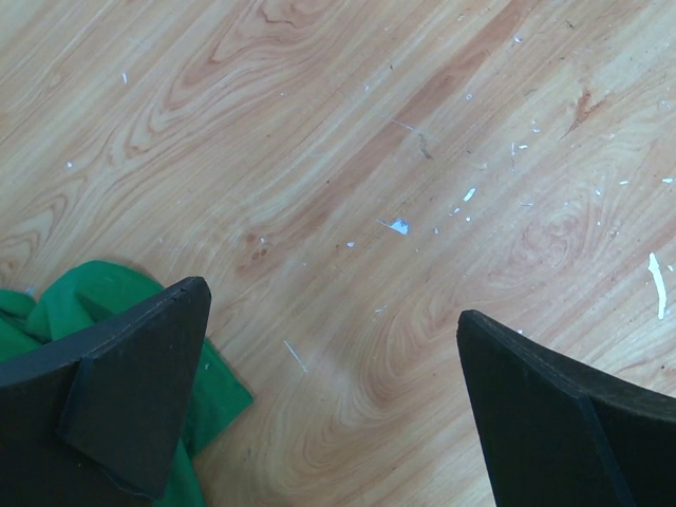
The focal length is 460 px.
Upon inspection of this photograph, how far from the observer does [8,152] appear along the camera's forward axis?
285mm

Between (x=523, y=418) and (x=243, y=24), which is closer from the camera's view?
(x=523, y=418)

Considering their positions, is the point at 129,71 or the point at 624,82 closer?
the point at 624,82

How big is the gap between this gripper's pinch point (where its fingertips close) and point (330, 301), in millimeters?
109

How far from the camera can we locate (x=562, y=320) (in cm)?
24.3

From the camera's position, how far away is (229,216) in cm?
26.7

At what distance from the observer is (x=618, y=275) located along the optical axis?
0.790 feet

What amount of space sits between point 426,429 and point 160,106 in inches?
9.62

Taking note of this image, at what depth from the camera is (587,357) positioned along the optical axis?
0.241m

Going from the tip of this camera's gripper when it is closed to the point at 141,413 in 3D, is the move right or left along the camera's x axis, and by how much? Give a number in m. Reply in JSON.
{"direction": "left", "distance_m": 0.041}

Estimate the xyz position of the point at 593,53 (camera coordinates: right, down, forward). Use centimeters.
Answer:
(13.6, -10.7, 24.6)

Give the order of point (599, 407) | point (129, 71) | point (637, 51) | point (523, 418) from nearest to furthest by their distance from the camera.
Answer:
point (599, 407) → point (523, 418) → point (637, 51) → point (129, 71)

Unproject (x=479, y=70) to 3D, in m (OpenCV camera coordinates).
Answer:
(0.077, -0.101, 0.253)

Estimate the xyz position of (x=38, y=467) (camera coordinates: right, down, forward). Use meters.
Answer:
(-0.046, 0.033, 0.067)

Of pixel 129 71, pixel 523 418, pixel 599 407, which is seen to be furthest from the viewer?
pixel 129 71

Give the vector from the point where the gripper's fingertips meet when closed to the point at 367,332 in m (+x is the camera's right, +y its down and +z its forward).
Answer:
(0.021, 0.024, 0.106)

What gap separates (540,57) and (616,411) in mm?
234

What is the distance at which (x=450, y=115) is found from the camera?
0.833 feet

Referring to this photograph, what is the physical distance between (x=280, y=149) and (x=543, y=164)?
0.145 m

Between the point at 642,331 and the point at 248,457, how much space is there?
225mm

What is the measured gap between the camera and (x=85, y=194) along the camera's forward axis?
278 mm

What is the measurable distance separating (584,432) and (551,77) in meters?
0.226

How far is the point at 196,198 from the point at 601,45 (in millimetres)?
239

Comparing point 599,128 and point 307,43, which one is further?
point 307,43

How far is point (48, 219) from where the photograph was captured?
280mm

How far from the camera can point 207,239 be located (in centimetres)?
26.8

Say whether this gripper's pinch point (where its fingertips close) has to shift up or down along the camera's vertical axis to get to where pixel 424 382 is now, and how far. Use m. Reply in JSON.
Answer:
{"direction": "down", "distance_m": 0.051}
